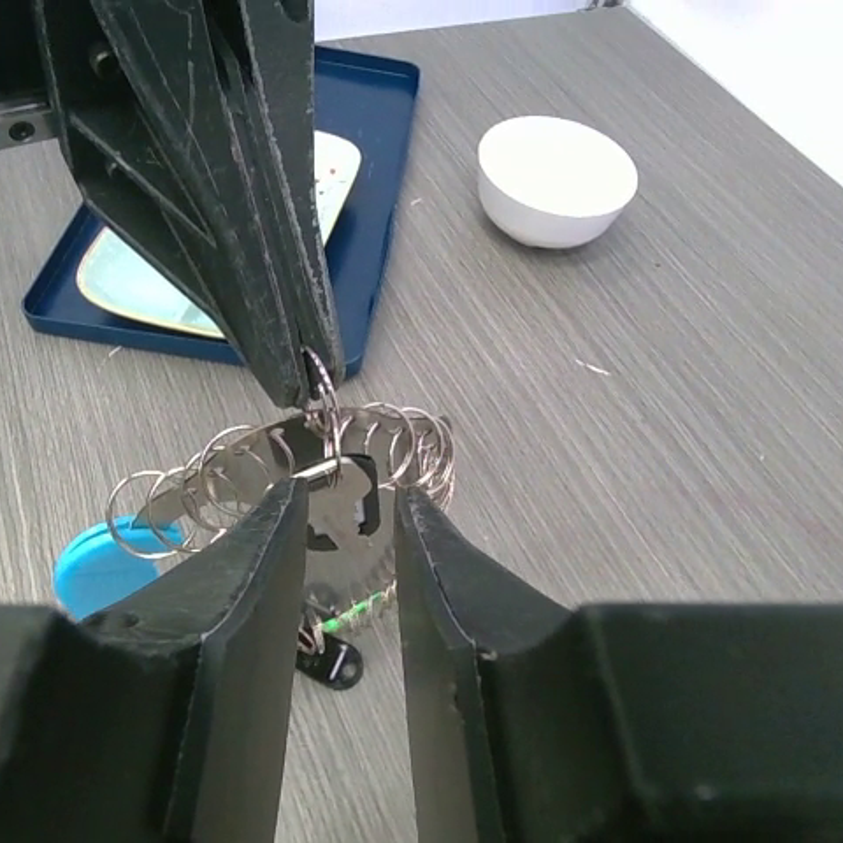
Suppose the image were accidentally flipped top-to-bottom. On which side of centre would the white bowl at pixel (557, 180) then be, right or left? -> right
Which thirds line could the white bowl at pixel (557, 180) reach without crossing the centre of the frame: right or left? -> right
